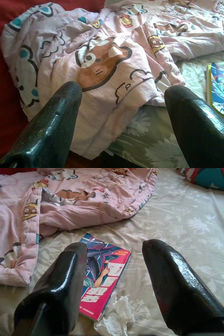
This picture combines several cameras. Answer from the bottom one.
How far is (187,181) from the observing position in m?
0.974

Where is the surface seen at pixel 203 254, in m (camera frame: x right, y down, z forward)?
(0.297, 0.014, 0.449)

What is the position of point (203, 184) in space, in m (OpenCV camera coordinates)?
(0.593, -0.424, 0.898)

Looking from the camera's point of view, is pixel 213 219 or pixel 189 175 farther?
pixel 189 175

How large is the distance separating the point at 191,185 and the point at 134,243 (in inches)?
29.66

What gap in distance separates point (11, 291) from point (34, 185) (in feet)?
1.875

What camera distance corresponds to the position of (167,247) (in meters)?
0.077

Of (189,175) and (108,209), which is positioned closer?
(108,209)

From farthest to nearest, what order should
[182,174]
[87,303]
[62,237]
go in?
[182,174] > [62,237] > [87,303]

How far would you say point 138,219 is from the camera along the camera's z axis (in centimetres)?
57.7

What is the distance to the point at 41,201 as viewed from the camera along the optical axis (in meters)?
0.533

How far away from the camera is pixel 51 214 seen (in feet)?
1.467

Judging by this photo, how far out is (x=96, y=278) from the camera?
344mm

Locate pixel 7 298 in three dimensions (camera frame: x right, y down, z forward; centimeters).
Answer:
(-23.2, 10.8, 31.5)

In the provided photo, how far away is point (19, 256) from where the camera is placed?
1.176ft

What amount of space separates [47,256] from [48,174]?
2.224ft

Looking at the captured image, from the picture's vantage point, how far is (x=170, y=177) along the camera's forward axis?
102.3cm

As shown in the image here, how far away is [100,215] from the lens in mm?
490

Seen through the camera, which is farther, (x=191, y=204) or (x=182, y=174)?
(x=182, y=174)

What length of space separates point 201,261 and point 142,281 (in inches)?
8.33

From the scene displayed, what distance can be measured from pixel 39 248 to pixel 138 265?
11.32 inches

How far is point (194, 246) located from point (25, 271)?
511 mm

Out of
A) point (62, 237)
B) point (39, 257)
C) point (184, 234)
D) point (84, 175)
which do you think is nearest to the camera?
point (39, 257)
